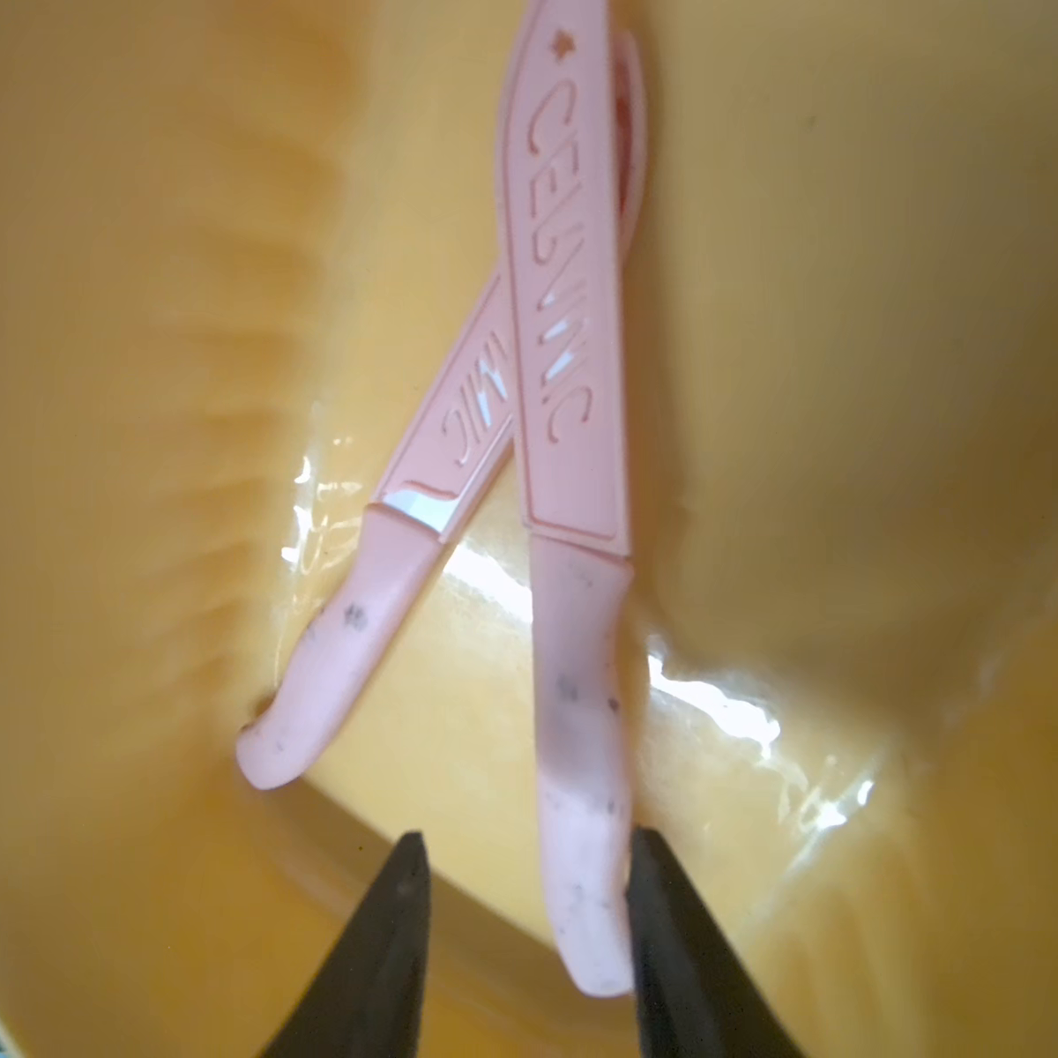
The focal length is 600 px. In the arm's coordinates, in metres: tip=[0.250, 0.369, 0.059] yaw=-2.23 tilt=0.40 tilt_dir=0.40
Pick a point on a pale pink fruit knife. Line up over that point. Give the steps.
Pale pink fruit knife: pixel (529, 376)
Where the gripper would land: (558, 817)
Gap right in the picture ~ -0.009 m
Gap up in the picture ~ 0.070 m
Picture right, in the arm's axes = (cos(yaw), sin(yaw)) = (cos(-2.23), sin(-2.23)) = (-0.612, -0.790)
Picture up, in the arm's axes = (-sin(yaw), cos(yaw)) = (0.790, -0.612)
Move = gap right * picture right + gap up * picture up = -0.009 * (-0.612, -0.790) + 0.070 * (0.790, -0.612) = (0.061, -0.036) m
Target = tip + move = (0.250, 0.369) + (0.061, -0.036) = (0.311, 0.333) m
Length of the move = sqrt(0.061**2 + (-0.036)**2) = 0.071 m
Already lined up (within 0.02 m)? 0.071 >= 0.02, so no
